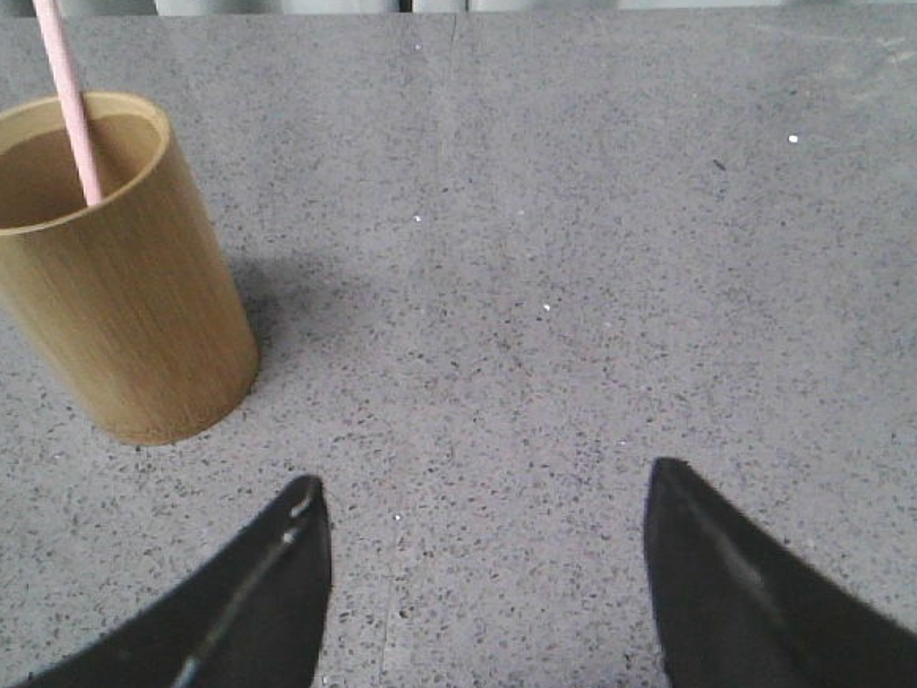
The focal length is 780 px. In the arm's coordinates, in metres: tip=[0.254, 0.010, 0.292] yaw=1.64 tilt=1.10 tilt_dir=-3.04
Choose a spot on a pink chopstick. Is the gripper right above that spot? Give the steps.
Pink chopstick: at (63, 70)
Spot straight below the gripper: below the picture
Error right in the picture ≈ -0.157 m
Error up in the picture ≈ 0.205 m
Picture right, in the arm's axes = (cos(yaw), sin(yaw)) = (cos(1.64), sin(1.64)) = (-0.069, 0.998)
Picture up, in the arm's axes = (-sin(yaw), cos(yaw)) = (-0.998, -0.069)
Move = error right × picture right + error up × picture up = -0.157 × (-0.069, 0.998) + 0.205 × (-0.998, -0.069) = (-0.194, -0.171) m
Target = tip + move = (0.254, 0.010) + (-0.194, -0.171) = (0.060, -0.161) m
Distance to move = √((-0.194)² + (-0.171)²) = 0.259 m
Lined up (within 0.02 m)? 0.259 ≥ 0.02, so no
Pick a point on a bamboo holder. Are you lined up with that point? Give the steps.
Bamboo holder: at (119, 287)
Spot straight below the gripper: below the picture
Error right in the picture ≈ -0.135 m
Error up in the picture ≈ 0.136 m
Picture right, in the arm's axes = (cos(yaw), sin(yaw)) = (cos(1.64), sin(1.64)) = (-0.069, 0.998)
Picture up, in the arm's axes = (-sin(yaw), cos(yaw)) = (-0.998, -0.069)
Move = error right × picture right + error up × picture up = -0.135 × (-0.069, 0.998) + 0.136 × (-0.998, -0.069) = (-0.126, -0.144) m
Target = tip + move = (0.254, 0.010) + (-0.126, -0.144) = (0.128, -0.134) m
Distance to move = √((-0.126)² + (-0.144)²) = 0.191 m
Lined up (within 0.02 m)? 0.191 ≥ 0.02, so no
